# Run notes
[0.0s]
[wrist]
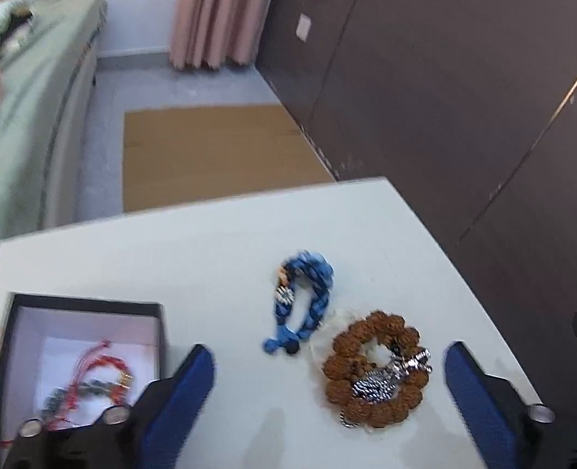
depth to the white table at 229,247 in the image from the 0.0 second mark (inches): 11.4
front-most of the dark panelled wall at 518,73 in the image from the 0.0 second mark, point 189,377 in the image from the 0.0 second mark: point 189,377 in the image from the 0.0 second mark
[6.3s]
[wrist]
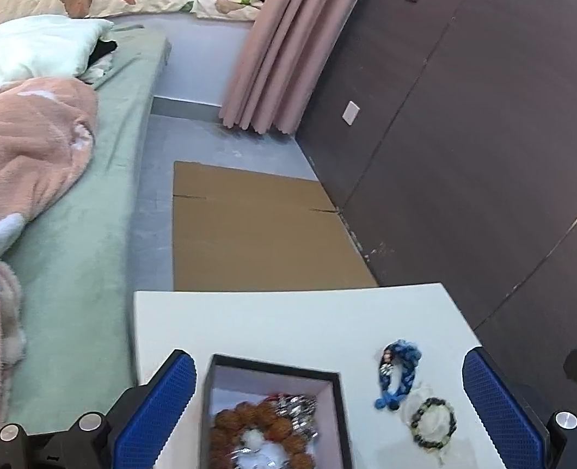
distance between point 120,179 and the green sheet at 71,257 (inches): 6.9
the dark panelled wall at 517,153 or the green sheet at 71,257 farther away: dark panelled wall
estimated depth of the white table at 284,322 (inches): 13.8
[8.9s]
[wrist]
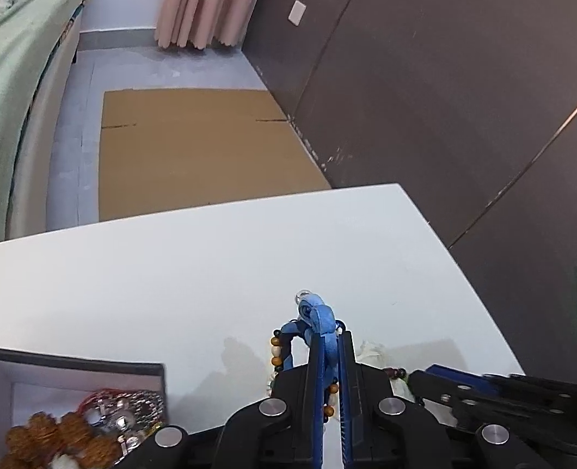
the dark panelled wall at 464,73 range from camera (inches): 23.7
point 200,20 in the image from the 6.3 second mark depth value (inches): 52.4
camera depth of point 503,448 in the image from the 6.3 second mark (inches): 2.5
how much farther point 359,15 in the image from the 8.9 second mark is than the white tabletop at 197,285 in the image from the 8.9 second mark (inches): 24.3
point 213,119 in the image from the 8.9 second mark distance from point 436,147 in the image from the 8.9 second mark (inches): 29.6
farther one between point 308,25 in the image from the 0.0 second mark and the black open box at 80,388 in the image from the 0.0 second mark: point 308,25 in the image from the 0.0 second mark
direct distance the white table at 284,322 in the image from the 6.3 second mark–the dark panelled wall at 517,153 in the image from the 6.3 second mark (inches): 29.8
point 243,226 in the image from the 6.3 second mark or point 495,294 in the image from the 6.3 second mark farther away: point 243,226 in the image from the 6.3 second mark
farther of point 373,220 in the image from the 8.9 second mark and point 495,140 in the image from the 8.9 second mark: point 495,140 in the image from the 8.9 second mark
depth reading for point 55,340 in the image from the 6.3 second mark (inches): 9.4
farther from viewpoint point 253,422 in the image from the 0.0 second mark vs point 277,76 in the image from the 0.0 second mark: point 277,76 in the image from the 0.0 second mark
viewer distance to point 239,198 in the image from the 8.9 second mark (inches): 35.9
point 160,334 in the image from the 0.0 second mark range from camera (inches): 6.7
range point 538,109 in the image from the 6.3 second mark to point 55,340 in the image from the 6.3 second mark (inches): 40.5
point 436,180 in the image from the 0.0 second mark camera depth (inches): 29.8
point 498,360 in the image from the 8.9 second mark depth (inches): 9.9
